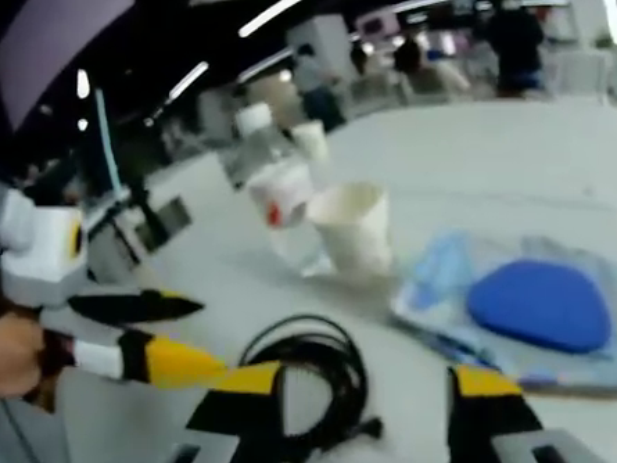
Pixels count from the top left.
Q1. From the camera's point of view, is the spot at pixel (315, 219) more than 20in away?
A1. no

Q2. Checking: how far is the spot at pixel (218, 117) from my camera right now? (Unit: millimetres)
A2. 5377

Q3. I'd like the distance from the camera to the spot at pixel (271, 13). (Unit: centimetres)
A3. 393.8

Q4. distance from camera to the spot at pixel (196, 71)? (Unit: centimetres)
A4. 478.2

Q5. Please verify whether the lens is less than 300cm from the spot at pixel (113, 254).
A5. yes

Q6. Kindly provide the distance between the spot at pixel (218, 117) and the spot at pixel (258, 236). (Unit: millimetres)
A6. 5704

